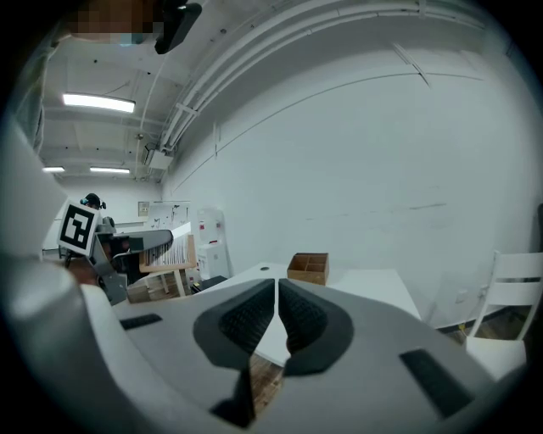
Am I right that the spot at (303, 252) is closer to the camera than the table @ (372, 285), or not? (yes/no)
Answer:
no
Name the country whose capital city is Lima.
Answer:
Peru
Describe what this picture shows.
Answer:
A wide-angle view past dark gripper fingers shows a white-walled room with a brown divided box on a white table, a white chair on the right, and other equipment on the left.
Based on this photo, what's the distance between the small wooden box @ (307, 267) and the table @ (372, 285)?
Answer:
roughly 0.32 m
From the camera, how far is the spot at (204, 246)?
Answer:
Looks like 1.46 m.
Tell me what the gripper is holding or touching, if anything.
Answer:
Nothing, as far as can be seen
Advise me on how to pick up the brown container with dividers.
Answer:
Grip it gently by one of its side walls or a divider and keep it level so nothing inside falls out.
